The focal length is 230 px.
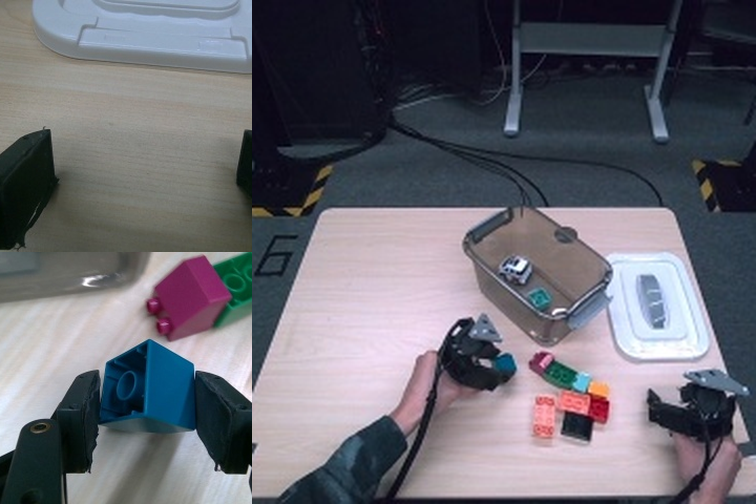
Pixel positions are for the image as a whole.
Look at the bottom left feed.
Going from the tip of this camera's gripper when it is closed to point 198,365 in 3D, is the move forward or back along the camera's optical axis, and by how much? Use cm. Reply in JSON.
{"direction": "forward", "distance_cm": 2.4}

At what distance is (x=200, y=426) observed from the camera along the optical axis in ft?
0.303

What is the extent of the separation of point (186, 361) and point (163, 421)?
32mm

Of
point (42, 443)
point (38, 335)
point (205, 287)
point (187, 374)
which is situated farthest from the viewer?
point (38, 335)

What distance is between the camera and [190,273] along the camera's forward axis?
0.403ft

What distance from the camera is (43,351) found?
0.136m

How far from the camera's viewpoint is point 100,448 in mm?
117

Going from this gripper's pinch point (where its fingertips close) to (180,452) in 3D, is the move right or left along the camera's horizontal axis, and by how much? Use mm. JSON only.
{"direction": "right", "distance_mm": 18}

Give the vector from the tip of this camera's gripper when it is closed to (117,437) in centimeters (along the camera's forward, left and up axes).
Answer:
(0.6, 1.5, -2.4)

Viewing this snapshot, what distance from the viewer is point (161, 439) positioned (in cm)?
12.0

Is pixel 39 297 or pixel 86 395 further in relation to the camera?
pixel 39 297

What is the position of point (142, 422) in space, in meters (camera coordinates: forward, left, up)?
(0.085, -0.006, -0.017)

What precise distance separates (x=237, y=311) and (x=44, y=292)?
12.0 centimetres

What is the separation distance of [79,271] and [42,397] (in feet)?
0.298

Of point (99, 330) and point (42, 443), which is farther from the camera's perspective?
point (99, 330)

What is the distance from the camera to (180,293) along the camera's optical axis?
0.126 meters

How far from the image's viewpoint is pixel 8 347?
137 mm

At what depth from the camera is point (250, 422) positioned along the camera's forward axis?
70mm

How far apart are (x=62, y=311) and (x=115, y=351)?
45mm

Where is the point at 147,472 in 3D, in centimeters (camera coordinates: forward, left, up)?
(11.4, -1.1, -4.7)

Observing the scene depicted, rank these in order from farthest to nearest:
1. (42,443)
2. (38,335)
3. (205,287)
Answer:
(38,335) > (205,287) > (42,443)

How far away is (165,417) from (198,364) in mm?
66

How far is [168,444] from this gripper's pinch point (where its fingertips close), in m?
0.031

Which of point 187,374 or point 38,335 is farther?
point 38,335

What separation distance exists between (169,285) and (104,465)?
105 millimetres

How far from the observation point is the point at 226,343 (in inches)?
5.66

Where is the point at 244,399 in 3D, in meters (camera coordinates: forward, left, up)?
(0.075, -0.039, -0.007)
